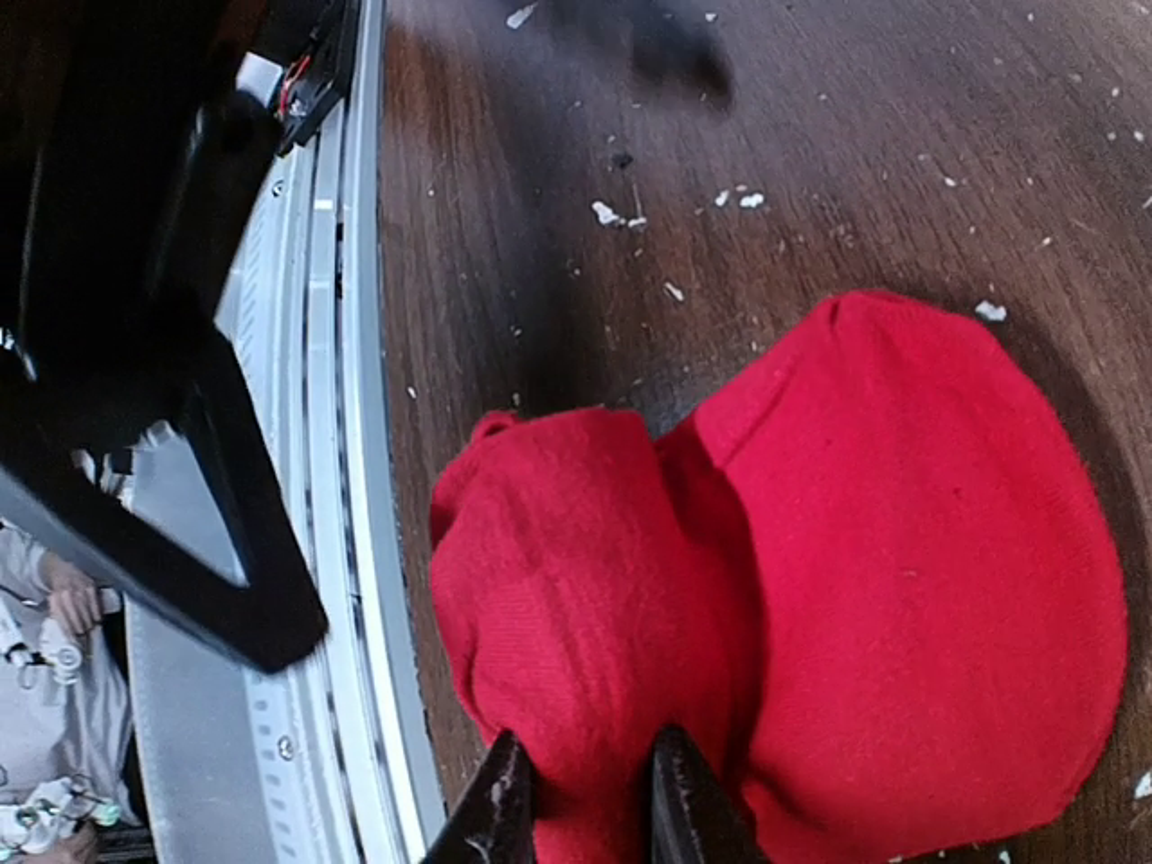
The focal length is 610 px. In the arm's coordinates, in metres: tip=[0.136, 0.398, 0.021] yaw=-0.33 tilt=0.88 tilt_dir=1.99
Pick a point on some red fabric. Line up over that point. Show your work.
Red fabric: pixel (854, 580)
Spot straight below the gripper: (651, 731)
Error right in the picture ≈ 0.041 m
Error up in the picture ≈ 0.030 m
Picture right, in the arm's axes = (cos(yaw), sin(yaw)) = (cos(-0.33), sin(-0.33)) = (0.946, -0.324)
Picture up, in the arm's axes = (-sin(yaw), cos(yaw)) = (0.324, 0.946)
Move = error right × picture right + error up × picture up = 0.041 × (0.946, -0.324) + 0.030 × (0.324, 0.946) = (0.049, 0.015) m
Target = tip + move = (0.136, 0.398) + (0.049, 0.015) = (0.185, 0.413) m
Length of the move = √(0.049² + 0.015²) = 0.051 m
Lined up before the move (within 0.02 m)? 0.051 ≥ 0.02, so no
